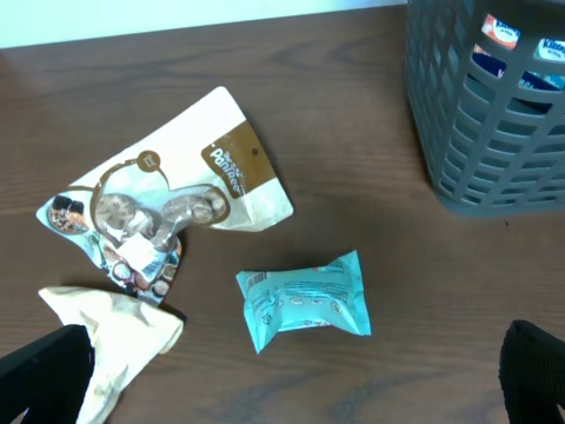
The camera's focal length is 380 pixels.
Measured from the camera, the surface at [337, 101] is 0.509 m away.
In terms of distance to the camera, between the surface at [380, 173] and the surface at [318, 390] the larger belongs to the surface at [380, 173].
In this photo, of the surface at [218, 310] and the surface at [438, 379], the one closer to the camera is the surface at [438, 379].
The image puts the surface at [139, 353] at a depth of 0.361 m.
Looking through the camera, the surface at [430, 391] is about 0.335 m away.
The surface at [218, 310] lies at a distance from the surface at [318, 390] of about 0.125 m.
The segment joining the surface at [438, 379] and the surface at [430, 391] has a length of 0.013 m.
